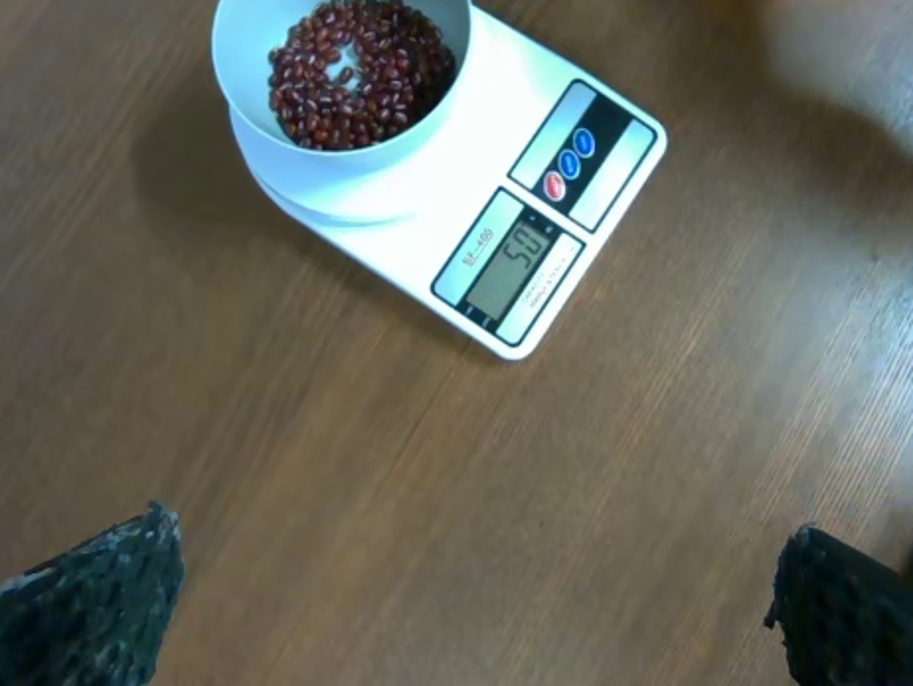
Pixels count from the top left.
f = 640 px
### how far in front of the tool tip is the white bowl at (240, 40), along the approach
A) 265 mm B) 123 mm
A)

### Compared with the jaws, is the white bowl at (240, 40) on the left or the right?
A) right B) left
B)

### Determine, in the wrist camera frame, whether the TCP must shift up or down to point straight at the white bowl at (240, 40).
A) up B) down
A)

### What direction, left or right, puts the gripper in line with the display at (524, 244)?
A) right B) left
A)

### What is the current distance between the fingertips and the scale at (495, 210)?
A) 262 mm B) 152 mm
A)

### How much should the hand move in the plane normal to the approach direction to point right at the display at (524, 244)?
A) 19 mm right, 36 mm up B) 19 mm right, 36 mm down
B)

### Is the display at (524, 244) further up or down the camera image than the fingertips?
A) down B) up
B)

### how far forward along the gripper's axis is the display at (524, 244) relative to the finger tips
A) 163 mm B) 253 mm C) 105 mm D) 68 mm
B)

